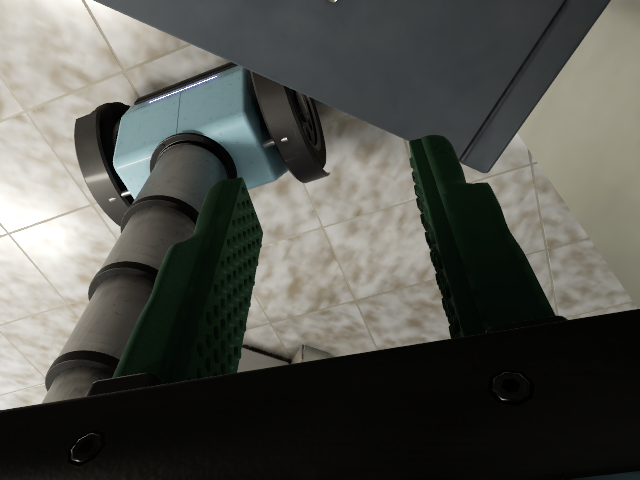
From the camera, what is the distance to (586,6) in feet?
1.23

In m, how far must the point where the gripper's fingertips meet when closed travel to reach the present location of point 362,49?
0.28

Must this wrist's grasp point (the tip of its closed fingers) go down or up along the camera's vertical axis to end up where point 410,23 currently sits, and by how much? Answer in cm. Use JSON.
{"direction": "up", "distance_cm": 14.0}

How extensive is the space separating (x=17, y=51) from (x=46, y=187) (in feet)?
1.38

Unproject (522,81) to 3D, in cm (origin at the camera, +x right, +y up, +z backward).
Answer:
(15.3, 12.0, -40.5)

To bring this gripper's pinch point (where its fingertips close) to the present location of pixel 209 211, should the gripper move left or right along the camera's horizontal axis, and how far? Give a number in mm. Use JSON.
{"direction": "left", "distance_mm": 31}

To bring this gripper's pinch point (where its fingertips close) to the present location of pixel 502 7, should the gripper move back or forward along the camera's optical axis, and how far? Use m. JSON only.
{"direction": "forward", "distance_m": 0.224}

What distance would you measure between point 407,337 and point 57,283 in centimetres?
128.2

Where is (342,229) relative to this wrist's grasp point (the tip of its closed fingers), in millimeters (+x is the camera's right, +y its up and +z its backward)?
(70, 20, -1591)

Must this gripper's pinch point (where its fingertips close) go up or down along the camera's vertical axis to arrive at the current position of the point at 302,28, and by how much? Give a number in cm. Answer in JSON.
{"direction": "up", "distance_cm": 13.8}

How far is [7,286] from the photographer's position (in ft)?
6.29

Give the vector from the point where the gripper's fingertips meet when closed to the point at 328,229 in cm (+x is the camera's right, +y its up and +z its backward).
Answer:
(2.4, 2.0, -159.2)

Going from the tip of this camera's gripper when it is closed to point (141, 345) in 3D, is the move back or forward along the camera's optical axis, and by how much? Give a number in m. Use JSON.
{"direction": "back", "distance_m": 0.053}

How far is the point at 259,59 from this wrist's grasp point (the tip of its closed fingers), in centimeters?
28.1

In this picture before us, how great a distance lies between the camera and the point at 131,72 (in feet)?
4.82

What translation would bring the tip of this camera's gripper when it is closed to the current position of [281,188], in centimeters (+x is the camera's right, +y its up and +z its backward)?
(-12.3, 14.5, -151.0)

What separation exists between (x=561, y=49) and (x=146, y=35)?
1265mm

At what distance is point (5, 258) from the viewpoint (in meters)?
1.84

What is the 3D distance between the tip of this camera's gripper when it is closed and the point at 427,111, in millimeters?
293

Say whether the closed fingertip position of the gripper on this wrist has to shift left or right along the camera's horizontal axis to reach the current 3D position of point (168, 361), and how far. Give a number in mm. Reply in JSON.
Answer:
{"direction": "left", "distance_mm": 30}
